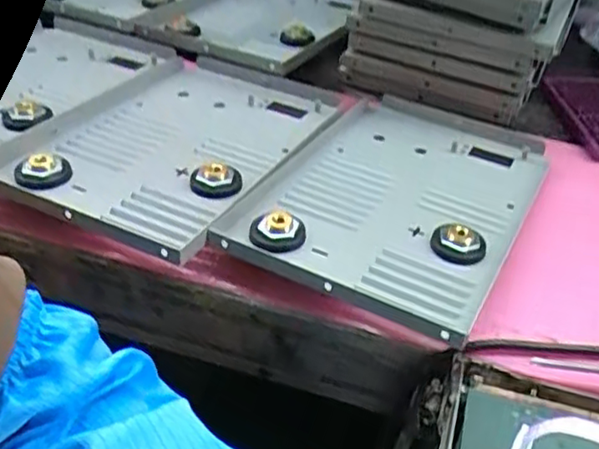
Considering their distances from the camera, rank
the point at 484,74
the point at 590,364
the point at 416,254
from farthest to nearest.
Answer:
1. the point at 484,74
2. the point at 416,254
3. the point at 590,364

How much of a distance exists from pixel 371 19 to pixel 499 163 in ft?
0.617

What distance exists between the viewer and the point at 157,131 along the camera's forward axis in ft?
1.812

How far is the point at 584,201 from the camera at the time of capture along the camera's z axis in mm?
557

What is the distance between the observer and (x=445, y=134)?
1.875ft

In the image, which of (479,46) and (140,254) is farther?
(479,46)

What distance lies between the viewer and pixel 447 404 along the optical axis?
1.200 feet

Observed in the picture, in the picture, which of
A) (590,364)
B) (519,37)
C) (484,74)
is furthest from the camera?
(484,74)

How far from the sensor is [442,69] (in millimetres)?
597

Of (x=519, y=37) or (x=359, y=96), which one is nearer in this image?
(x=519, y=37)

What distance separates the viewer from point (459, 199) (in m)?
0.492

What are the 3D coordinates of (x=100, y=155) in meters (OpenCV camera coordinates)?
(-0.156, -0.054, 0.509)

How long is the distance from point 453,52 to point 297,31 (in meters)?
0.177

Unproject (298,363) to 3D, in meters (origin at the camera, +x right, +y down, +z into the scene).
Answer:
(0.000, 0.099, 0.453)

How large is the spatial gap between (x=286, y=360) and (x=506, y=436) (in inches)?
6.54

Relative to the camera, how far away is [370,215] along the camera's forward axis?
0.477 meters

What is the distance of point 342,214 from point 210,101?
19.5 centimetres

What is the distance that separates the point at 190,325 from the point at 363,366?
0.430ft

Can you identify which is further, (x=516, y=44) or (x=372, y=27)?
(x=372, y=27)

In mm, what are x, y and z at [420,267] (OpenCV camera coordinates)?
(82, 29, 425)

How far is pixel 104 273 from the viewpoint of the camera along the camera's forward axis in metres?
0.457

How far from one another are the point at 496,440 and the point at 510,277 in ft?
0.984

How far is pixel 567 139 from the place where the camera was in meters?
0.619
